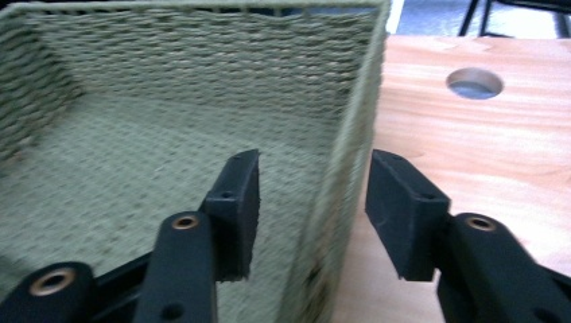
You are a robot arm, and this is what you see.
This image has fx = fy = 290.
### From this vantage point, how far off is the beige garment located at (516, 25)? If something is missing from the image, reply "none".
none

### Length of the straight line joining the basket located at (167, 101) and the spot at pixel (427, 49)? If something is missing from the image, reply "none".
30.5 centimeters.

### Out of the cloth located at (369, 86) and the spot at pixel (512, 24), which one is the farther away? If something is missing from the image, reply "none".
none

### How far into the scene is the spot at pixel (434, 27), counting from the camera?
140.7 centimeters.

